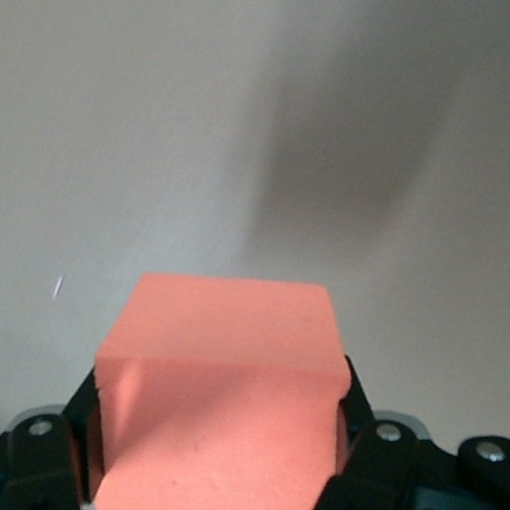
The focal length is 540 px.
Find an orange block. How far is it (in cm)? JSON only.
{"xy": [223, 380], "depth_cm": 12.1}
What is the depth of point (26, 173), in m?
0.31
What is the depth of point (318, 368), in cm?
12.2
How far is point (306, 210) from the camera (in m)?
0.30
